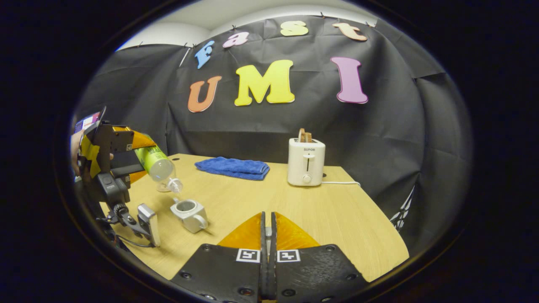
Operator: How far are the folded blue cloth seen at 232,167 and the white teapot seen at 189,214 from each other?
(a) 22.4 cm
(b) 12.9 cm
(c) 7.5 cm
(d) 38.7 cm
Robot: (d) 38.7 cm
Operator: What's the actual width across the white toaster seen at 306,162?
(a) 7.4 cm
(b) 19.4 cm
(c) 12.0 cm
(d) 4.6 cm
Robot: (c) 12.0 cm
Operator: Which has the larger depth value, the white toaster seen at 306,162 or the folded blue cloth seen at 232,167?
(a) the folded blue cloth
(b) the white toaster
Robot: (a) the folded blue cloth
